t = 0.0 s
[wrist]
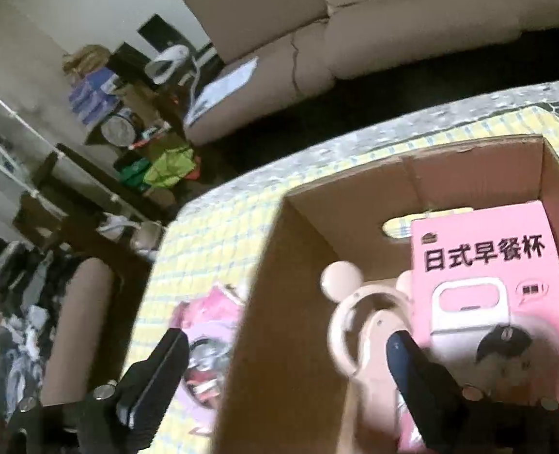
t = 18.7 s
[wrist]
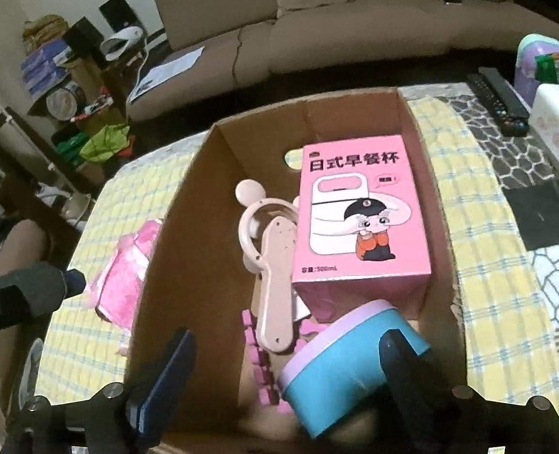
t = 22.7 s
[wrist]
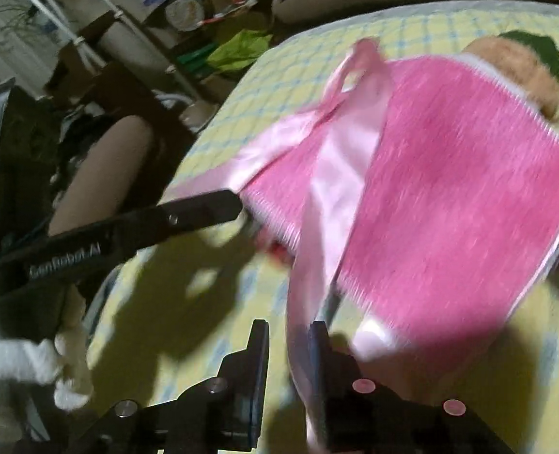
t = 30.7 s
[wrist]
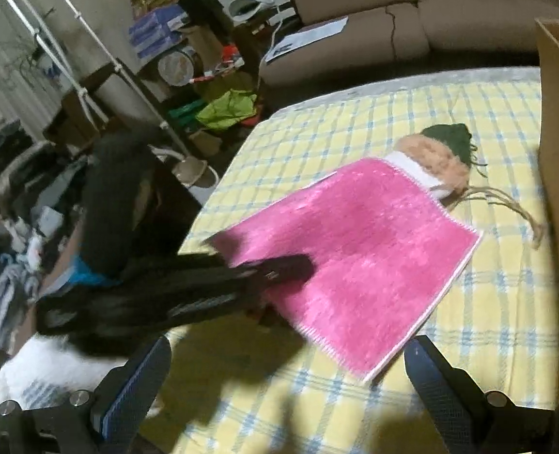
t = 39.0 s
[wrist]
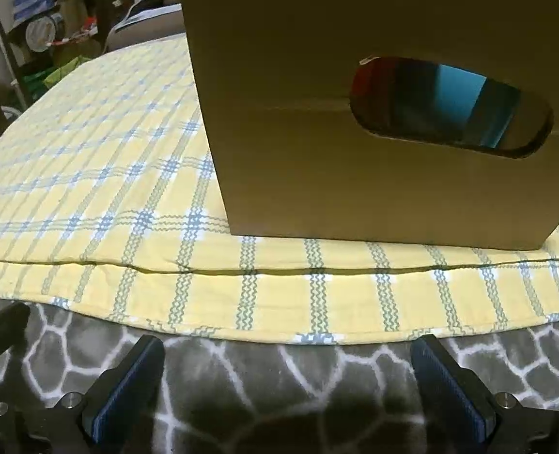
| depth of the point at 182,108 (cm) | 23 |
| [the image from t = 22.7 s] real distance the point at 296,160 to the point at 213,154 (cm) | 18 |
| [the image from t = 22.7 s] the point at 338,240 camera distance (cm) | 13 |
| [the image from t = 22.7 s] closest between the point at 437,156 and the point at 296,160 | point at 437,156 |
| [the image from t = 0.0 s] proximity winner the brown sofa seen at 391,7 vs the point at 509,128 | point at 509,128 |
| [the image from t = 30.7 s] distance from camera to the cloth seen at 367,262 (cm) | 22 |
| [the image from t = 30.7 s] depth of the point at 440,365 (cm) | 8 |
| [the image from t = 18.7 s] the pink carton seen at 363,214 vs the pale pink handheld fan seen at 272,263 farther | pale pink handheld fan |
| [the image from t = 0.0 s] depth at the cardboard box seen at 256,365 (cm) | 17 |
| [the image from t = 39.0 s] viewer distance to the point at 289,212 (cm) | 13 |
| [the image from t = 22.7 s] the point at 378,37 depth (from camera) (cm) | 29 |
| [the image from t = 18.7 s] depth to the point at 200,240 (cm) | 26 |
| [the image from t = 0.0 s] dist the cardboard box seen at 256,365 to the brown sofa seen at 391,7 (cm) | 107 |
